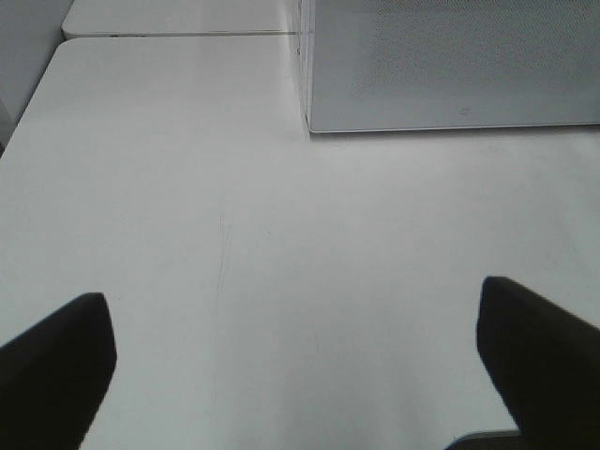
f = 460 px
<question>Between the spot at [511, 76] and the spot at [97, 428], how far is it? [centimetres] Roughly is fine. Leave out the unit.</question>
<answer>49</answer>
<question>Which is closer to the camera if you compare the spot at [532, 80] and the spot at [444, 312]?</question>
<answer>spot at [444, 312]</answer>
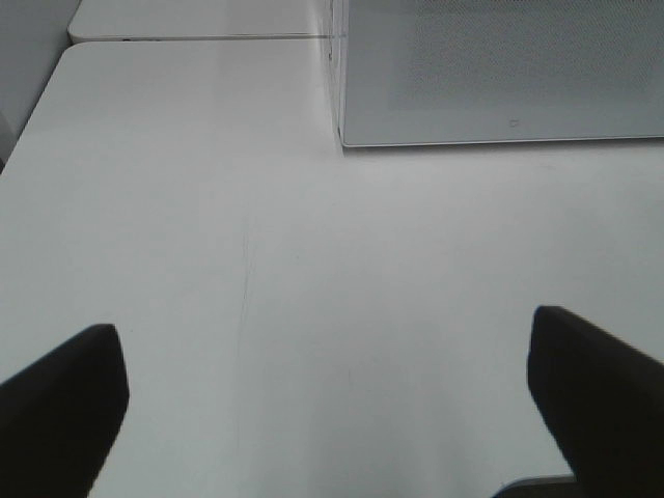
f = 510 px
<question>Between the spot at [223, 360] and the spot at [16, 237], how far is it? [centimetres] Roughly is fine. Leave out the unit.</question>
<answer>24</answer>
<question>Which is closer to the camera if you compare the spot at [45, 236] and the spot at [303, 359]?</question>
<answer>spot at [303, 359]</answer>
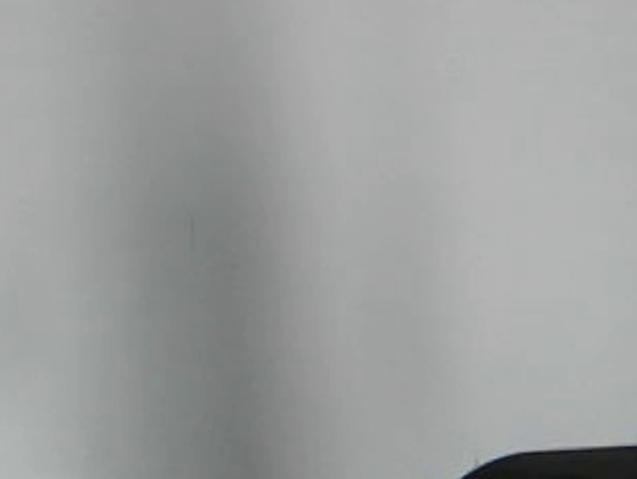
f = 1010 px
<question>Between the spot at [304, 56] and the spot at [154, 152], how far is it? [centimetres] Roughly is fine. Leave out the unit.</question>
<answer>6</answer>
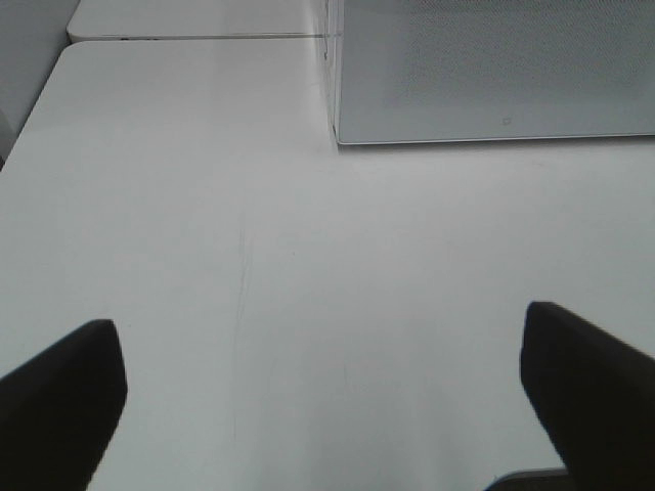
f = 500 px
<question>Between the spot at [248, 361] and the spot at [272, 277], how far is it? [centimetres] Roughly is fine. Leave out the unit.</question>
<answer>8</answer>
